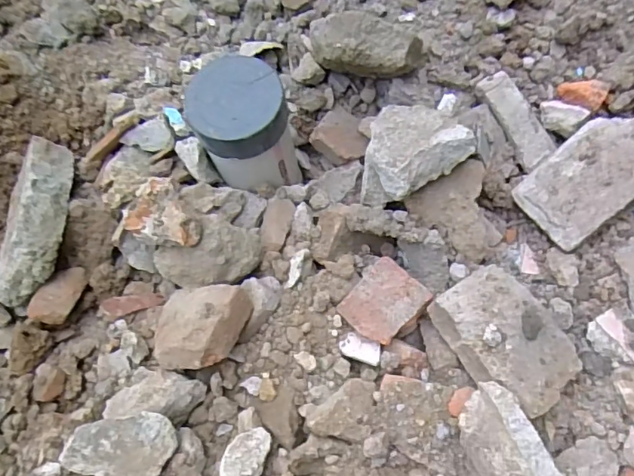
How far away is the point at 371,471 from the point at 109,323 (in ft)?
1.18

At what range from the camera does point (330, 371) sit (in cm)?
63.6

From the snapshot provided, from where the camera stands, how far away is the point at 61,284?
0.63 m

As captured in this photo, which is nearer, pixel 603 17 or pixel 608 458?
pixel 608 458

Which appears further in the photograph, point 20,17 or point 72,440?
point 20,17

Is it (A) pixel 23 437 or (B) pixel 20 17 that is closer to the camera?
(A) pixel 23 437

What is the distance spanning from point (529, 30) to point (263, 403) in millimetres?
606

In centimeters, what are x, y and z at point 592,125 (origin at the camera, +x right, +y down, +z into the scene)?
(34.0, -13.8, 63.9)

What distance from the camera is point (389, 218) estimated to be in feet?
2.13

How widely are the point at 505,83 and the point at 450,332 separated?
33.6 cm

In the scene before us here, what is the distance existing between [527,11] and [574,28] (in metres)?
0.08

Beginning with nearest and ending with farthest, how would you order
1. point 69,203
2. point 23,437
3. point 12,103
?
point 23,437 < point 69,203 < point 12,103

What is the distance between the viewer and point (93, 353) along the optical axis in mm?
656

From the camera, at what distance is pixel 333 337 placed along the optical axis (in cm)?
67.1

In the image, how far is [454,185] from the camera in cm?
66.4

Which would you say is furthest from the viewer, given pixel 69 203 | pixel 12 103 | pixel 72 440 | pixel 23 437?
pixel 12 103

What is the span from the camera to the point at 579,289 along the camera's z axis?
63.8cm

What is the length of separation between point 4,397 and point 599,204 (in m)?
0.72

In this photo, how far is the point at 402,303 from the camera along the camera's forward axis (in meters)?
0.65

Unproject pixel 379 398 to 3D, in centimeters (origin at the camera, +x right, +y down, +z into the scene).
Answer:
(7.4, 18.9, 61.7)

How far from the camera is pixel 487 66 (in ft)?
2.39

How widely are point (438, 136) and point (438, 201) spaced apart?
0.276 feet

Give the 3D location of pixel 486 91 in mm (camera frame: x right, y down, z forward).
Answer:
(228, -197, 699)
